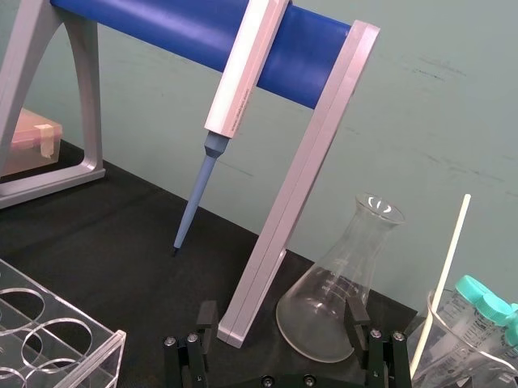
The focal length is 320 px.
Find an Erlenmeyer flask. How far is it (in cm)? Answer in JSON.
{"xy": [312, 307], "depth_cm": 27.5}
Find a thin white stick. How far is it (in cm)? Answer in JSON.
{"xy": [456, 236], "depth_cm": 26.5}
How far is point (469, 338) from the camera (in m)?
0.260
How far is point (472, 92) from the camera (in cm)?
53.2
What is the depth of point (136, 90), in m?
0.756
